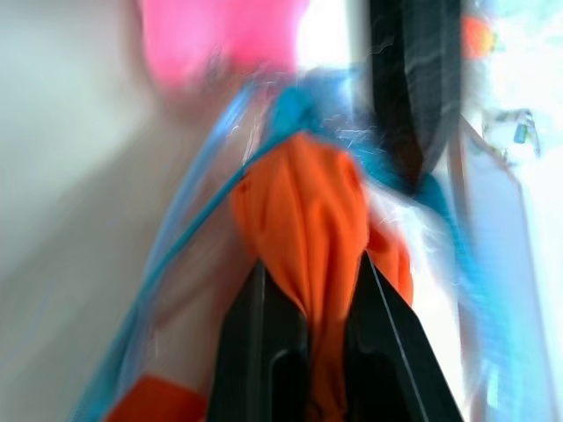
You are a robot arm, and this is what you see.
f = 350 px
### The spot at pixel <299, 145> nearer to the lens than the spot at pixel <310, 341>?
A: Yes B: No
B: No

### Estimate how far the spot at pixel <310, 341> lies from the spot at pixel <274, 183> in the physical scene.
A: 52 mm B: 35 mm
B: 35 mm

### How far away from the viewer does the spot at pixel <348, 198> sit?
A: 75 mm B: 40 mm C: 22 mm
A: 75 mm

### Range to the spot at pixel <274, 183>?
A: 158 mm B: 79 mm C: 316 mm D: 632 mm
B: 79 mm

### Tell me the distance between the camera and the spot at pixel <351, 198>.
A: 76 mm B: 43 mm
A: 76 mm

### Estimate how far from the lens the spot at pixel <356, 242> is.
A: 70 mm B: 40 mm
A: 70 mm

### How far is it from the spot at pixel <348, 198> over to the spot at pixel <299, 145>?
A: 166 mm B: 19 mm C: 39 mm D: 80 mm
B: 19 mm

### In three-dimensional space, how far apart are the spot at pixel <356, 242> and the spot at pixel <351, 198>?
11 mm

